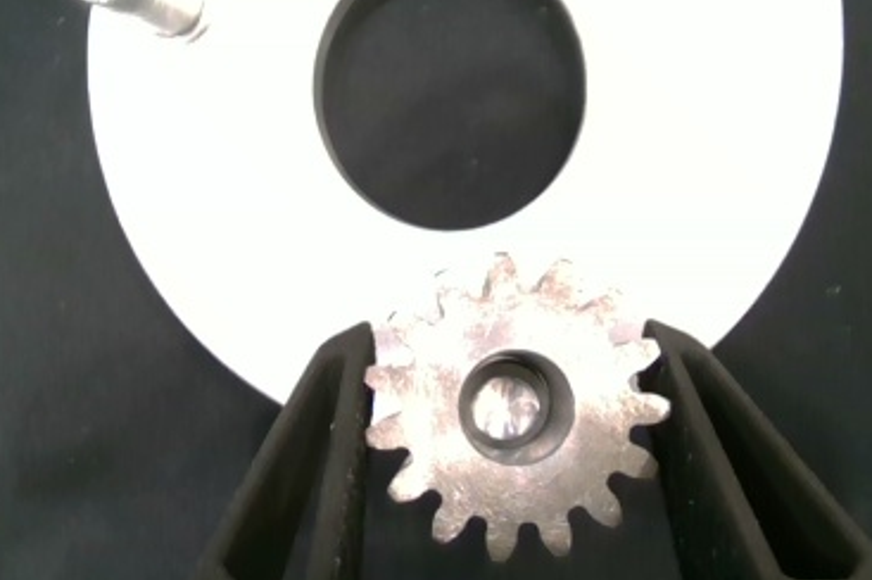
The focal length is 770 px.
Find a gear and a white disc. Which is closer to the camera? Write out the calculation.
Gear: pixel (509, 405), depth ≈ 11.3 cm
White disc: pixel (673, 205), depth ≈ 14.1 cm
Depths: 11.3 < 14.1
Closer to the camera: gear
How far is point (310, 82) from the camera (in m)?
0.14
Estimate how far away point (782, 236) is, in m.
0.14
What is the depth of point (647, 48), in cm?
13.5
